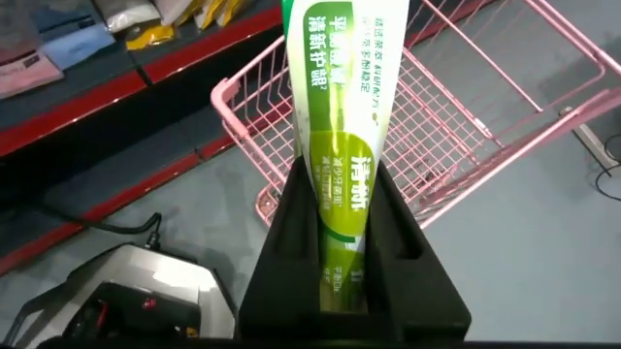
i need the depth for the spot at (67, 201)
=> Its depth is about 39.2 inches.
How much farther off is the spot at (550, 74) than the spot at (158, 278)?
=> I'd say 25.9 inches.
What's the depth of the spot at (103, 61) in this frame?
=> Estimated at 26.4 inches.
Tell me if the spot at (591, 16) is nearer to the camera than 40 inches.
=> nope
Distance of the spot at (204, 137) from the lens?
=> Estimated at 41.8 inches.
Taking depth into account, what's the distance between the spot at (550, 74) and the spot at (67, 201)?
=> My estimate is 79.1 inches.
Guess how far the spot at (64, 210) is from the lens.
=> The camera is 38.9 inches from the spot at (64, 210).
